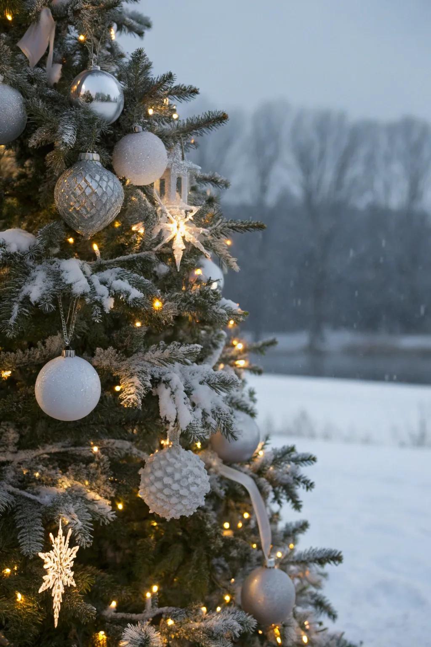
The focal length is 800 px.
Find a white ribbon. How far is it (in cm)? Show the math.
Location: (255, 504)
Edges: (220, 461), (269, 558)
Size in the image = √((269 − 220)² + (558 − 461)²) = 109 px
Real size ≈ 16.1 cm
Depth = focal length × real size / size in the image = 800 × 16.1 / 109 = 118.2 cm
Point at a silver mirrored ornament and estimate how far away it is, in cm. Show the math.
Location: (89, 195)
Edges: (87, 153), (89, 237)
Size in the image = √((89 − 87)² + (237 − 153)²) = 84 px
Real size ≈ 9.4 cm
Depth = focal length × real size / size in the image = 800 × 9.4 / 84 = 89.5 cm
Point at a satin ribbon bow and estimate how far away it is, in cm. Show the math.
Location: (41, 43)
Edges: (43, 7), (49, 84)
Size in the image = √((49 − 43)² + (84 − 7)²) = 77 px
Real size ≈ 9.6 cm
Depth = focal length × real size / size in the image = 800 × 9.6 / 77 = 99.7 cm
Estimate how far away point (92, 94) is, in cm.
91.7
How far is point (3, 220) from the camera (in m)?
1.025
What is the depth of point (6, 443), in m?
0.977
